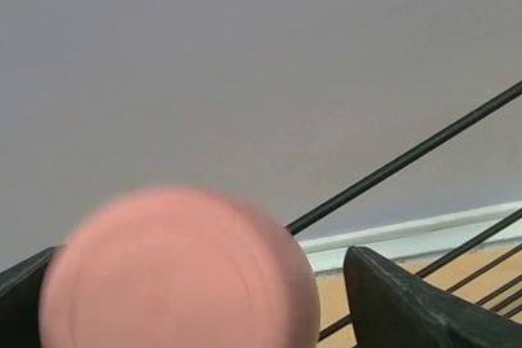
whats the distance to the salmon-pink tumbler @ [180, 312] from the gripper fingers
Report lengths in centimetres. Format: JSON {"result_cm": 4.5}
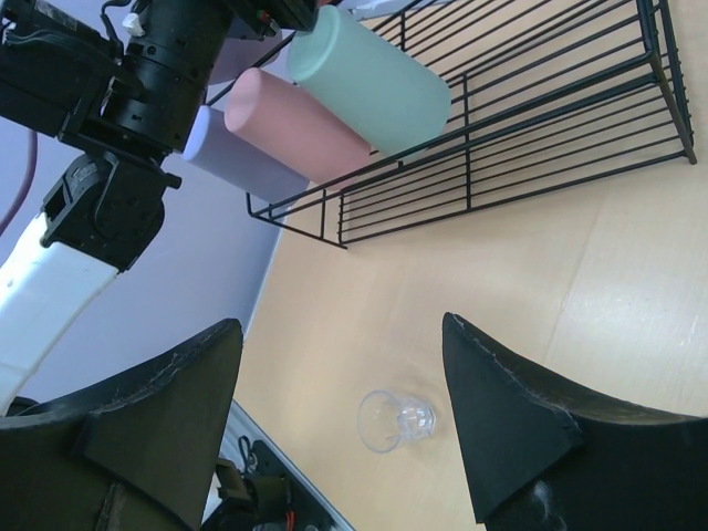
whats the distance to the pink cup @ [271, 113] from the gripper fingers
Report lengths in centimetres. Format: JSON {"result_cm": 28.3}
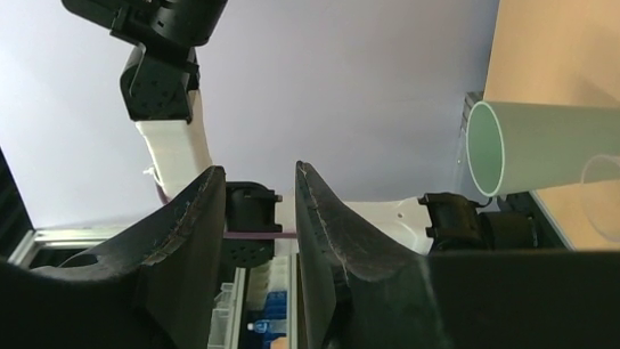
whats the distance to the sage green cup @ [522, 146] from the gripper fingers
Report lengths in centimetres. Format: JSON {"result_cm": 29.9}
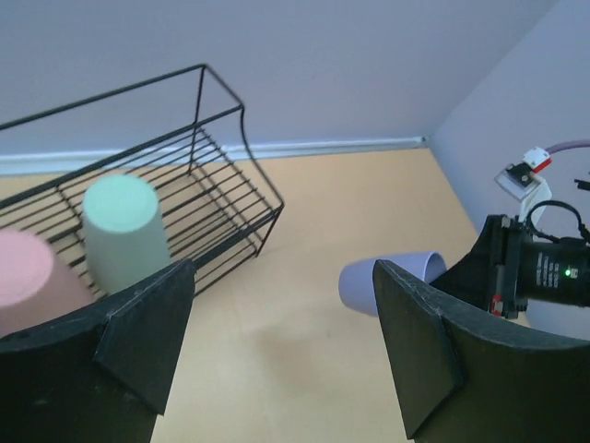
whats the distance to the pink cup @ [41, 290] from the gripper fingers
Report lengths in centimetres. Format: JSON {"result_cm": 21.4}
